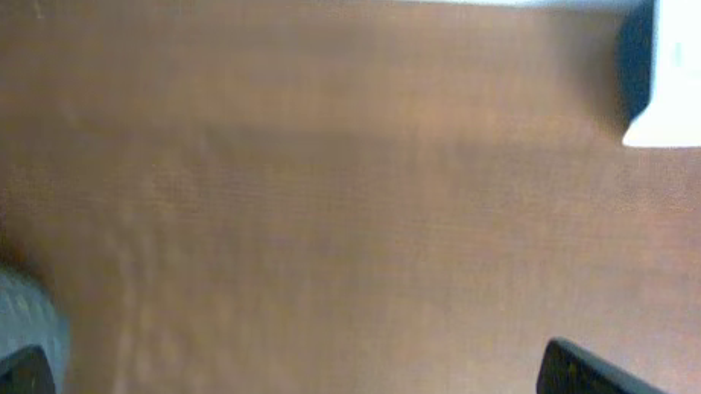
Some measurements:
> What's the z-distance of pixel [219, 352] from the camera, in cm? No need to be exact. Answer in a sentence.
From the viewpoint of this photo, pixel [219, 352] is 40 cm away.
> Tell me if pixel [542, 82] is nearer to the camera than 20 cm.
Nope
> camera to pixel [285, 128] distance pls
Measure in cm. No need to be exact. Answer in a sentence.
In this image, the depth of pixel [285, 128] is roughly 45 cm.
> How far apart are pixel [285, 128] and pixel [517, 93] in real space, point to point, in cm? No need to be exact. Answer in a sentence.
Measured point to point, pixel [285, 128] and pixel [517, 93] are 22 cm apart.
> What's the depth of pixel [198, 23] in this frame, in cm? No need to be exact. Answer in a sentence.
Pixel [198, 23] has a depth from the camera of 47 cm.
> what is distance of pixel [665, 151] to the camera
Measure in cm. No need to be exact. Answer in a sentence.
Pixel [665, 151] is at a depth of 47 cm.
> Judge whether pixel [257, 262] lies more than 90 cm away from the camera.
Nope
